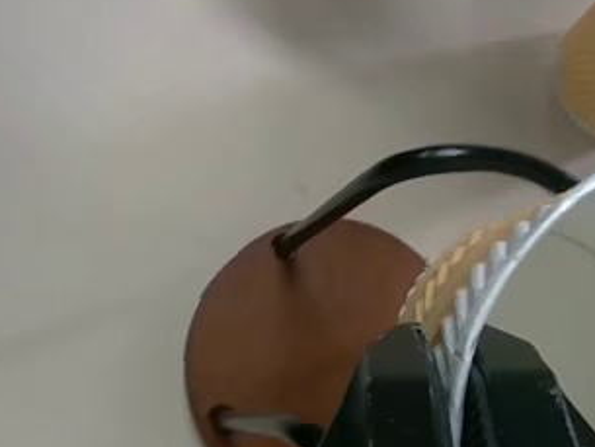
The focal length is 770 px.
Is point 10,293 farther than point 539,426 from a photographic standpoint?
Yes

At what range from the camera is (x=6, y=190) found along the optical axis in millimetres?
262

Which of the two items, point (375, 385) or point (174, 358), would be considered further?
point (174, 358)

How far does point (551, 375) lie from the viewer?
72 mm

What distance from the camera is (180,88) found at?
0.286m

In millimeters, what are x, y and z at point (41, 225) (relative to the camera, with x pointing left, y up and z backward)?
(84, -1, -263)

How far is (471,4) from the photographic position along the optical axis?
330 millimetres

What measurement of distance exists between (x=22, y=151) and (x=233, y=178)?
2.80 inches

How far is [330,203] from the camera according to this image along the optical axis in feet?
0.701

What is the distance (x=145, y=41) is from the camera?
28.6cm

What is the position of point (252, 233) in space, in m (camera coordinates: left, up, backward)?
(0.015, -0.004, -0.283)

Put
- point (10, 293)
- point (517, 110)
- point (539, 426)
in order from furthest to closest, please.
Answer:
point (517, 110) > point (10, 293) > point (539, 426)

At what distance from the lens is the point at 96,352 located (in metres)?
0.260

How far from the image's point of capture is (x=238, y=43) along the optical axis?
0.971 ft

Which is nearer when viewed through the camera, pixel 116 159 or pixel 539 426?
pixel 539 426

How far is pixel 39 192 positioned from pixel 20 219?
0.037 feet

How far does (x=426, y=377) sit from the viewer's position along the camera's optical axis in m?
0.073

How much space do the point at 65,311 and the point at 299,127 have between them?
107mm

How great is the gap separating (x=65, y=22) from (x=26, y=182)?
0.059m

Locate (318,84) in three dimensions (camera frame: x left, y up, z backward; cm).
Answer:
(-0.9, 5.3, -30.2)

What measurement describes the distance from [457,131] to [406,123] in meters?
0.023

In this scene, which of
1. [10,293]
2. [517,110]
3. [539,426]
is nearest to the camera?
[539,426]

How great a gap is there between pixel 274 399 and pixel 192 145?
0.095 metres
